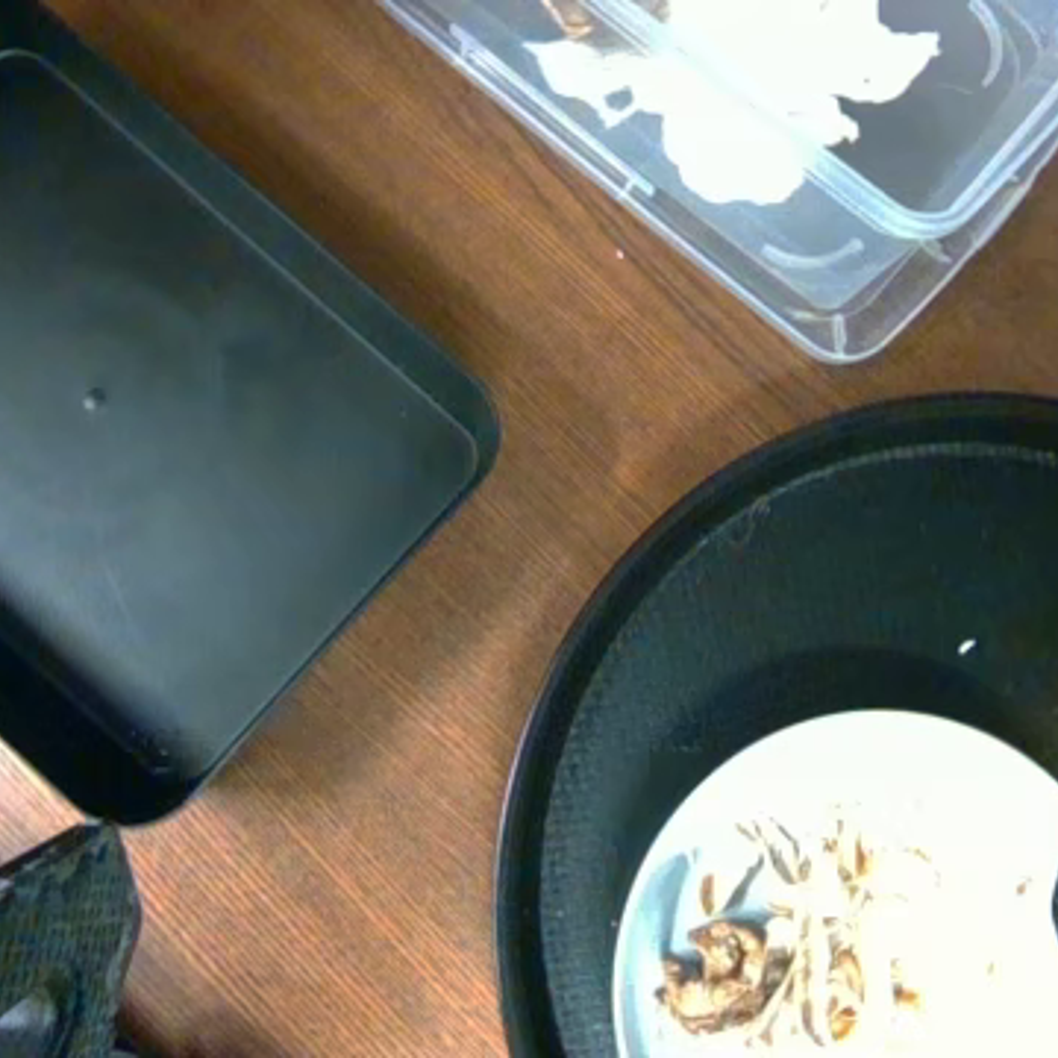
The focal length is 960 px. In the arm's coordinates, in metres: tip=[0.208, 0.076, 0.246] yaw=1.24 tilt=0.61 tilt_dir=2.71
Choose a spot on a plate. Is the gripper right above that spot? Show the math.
Plate: pixel (944, 789)
Going straight down, the gripper lands at: (550, 729)
Error right in the image ≈ 0.143 m
Error up in the image ≈ -0.021 m
Image right, in the arm's axes = (cos(yaw), sin(yaw)) = (cos(1.24), sin(1.24)) = (0.325, 0.946)
Image up, in the arm's axes = (-sin(yaw), cos(yaw)) = (-0.946, 0.325)
Move = error right × image right + error up × image up = 0.143 × (0.325, 0.946) + (-0.021) × (-0.946, 0.325) = (0.066, 0.128) m
New position = tip + move = (0.208, 0.076) + (0.066, 0.128) = (0.274, 0.204) m
Length of the move = √(0.066² + 0.128²) = 0.144 m
Lined up (within 0.02 m)? 0.144 ≥ 0.02, so no
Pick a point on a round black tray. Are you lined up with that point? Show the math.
Round black tray: pixel (938, 556)
Going straight down, the gripper lands at: (550, 729)
Error right in the image ≈ 0.148 m
Error up in the image ≈ 0.065 m
Image right, in the arm's axes = (cos(yaw), sin(yaw)) = (cos(1.24), sin(1.24)) = (0.325, 0.946)
Image up, in the arm's axes = (-sin(yaw), cos(yaw)) = (-0.946, 0.325)
Move = error right × image right + error up × image up = 0.148 × (0.325, 0.946) + 0.065 × (-0.946, 0.325) = (-0.013, 0.161) m
New position = tip + move = (0.208, 0.076) + (-0.013, 0.161) = (0.195, 0.237) m
Length of the move = √((-0.013)² + 0.161²) = 0.162 m
Lined up (within 0.02 m)? 0.162 ≥ 0.02, so no
